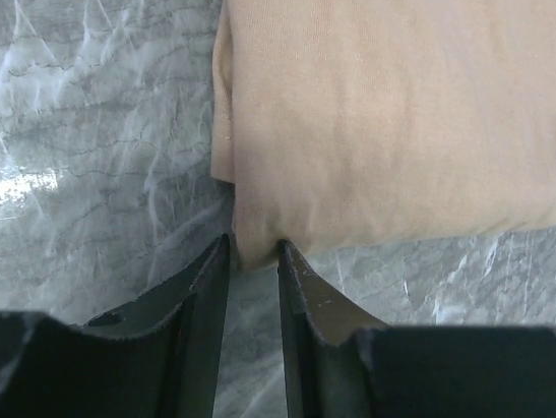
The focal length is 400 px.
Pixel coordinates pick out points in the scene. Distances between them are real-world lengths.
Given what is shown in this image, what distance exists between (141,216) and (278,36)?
8.3 centimetres

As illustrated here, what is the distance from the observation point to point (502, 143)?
0.186 m

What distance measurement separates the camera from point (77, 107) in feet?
0.430

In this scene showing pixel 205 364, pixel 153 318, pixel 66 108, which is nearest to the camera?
pixel 153 318

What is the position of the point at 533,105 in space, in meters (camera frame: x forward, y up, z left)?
(0.199, 0.052, -0.128)

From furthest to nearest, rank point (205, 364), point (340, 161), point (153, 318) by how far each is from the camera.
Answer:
point (340, 161) → point (205, 364) → point (153, 318)

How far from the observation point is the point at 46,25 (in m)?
0.127

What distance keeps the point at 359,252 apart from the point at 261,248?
0.176 feet

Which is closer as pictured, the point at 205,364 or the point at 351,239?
the point at 205,364

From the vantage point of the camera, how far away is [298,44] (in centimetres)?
14.9

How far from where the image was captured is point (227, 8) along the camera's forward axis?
14.9cm

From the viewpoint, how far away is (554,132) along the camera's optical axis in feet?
0.663

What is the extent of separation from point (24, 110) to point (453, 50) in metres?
0.173

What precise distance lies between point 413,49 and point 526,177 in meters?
0.083

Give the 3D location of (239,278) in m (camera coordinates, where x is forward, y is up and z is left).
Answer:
(0.157, -0.027, 0.015)

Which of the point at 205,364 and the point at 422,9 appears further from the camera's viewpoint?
the point at 422,9

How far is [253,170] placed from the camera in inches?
5.74

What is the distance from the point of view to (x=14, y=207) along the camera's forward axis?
4.86 inches

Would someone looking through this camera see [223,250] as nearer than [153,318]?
No

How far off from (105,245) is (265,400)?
0.089 metres

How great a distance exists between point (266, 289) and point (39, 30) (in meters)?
0.123

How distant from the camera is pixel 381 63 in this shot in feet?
0.528

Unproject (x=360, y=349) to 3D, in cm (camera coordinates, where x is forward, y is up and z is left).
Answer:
(3.6, -1.3, -0.7)
